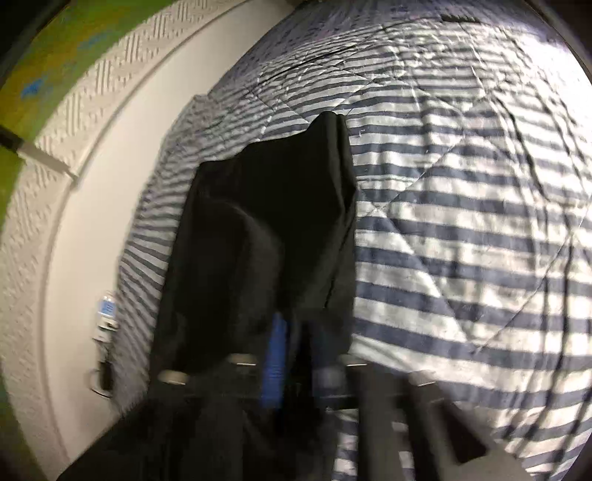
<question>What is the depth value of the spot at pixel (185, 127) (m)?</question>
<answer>Approx. 0.478m.</answer>
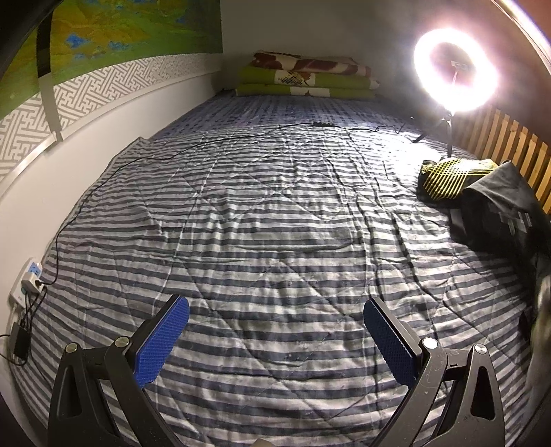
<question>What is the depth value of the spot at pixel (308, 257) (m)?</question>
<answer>Approx. 0.299m.</answer>
